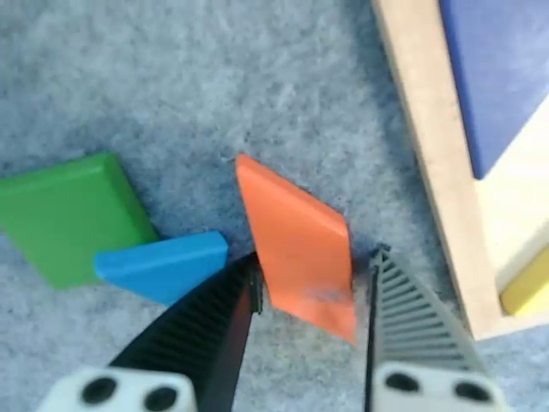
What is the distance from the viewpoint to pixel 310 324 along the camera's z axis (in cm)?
13.5

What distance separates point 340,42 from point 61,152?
0.074m

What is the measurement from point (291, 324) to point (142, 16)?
10.3 cm

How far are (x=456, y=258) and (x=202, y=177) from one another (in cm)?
7.3

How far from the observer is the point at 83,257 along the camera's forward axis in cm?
10.7

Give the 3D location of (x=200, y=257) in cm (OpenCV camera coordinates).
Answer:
(-2.0, 1.4, 10.6)

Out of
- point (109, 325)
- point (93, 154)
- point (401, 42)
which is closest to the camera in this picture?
point (401, 42)

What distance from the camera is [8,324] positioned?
0.443 feet

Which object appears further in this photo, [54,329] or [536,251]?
[54,329]

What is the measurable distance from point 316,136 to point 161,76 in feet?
0.129

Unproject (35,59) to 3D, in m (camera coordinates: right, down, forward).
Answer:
(-0.054, -0.033, 0.088)

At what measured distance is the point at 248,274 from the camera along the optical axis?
0.368 feet

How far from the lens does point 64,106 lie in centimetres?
9.3

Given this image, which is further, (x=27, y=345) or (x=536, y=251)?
(x=27, y=345)

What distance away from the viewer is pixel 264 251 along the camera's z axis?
0.110 m

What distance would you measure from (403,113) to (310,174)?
0.089 ft

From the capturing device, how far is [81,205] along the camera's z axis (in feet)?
0.321

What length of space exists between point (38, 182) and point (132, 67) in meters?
0.036

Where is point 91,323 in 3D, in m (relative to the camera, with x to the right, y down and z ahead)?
(-0.063, 0.040, 0.135)

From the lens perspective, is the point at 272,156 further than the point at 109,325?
No

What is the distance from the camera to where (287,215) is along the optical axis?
0.101 meters

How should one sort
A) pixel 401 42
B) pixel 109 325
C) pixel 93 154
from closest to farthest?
pixel 401 42 < pixel 93 154 < pixel 109 325

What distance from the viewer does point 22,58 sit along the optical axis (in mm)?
88
